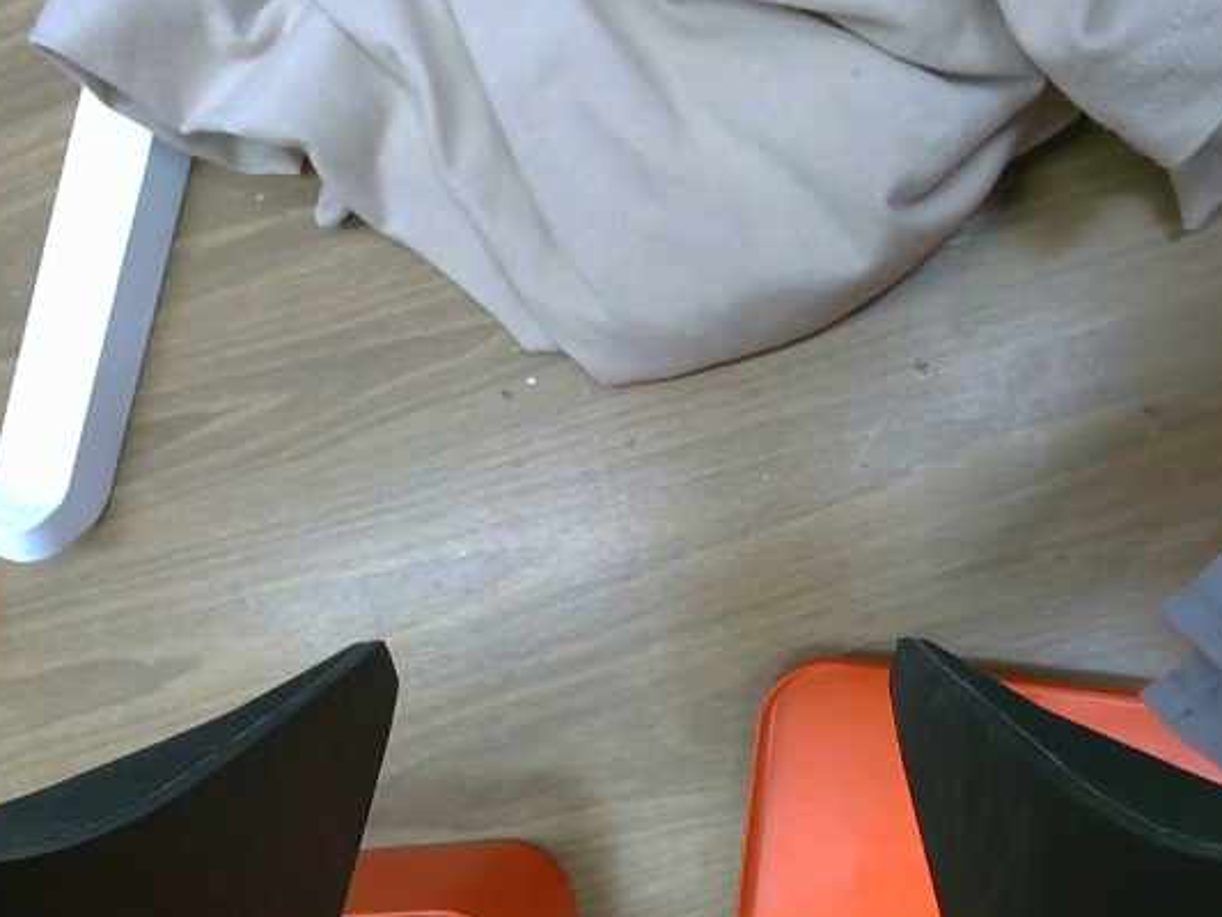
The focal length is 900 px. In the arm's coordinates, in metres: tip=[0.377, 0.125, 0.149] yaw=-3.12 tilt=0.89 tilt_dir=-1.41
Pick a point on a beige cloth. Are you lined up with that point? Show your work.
Beige cloth: at (622, 152)
Spot straight below the gripper: (728, 610)
Offset right in the image: about -0.022 m
Offset up in the image: about 0.129 m
Image right, in the arm's axes = (cos(yaw), sin(yaw)) = (cos(-3.12), sin(-3.12)) = (-1.000, -0.022)
Image up, in the arm's axes = (-sin(yaw), cos(yaw)) = (0.022, -1.000)
Move = offset right * image right + offset up * image up = -0.022 * (-1.000, -0.022) + 0.129 * (0.022, -1.000) = (0.025, -0.129) m
Target = tip + move = (0.377, 0.125) + (0.025, -0.129) = (0.402, -0.004) m
Distance to move = sqrt(0.025^2 + (-0.129)^2) = 0.131 m
Lined up (within 0.02 m)? 0.131 >= 0.02, so no
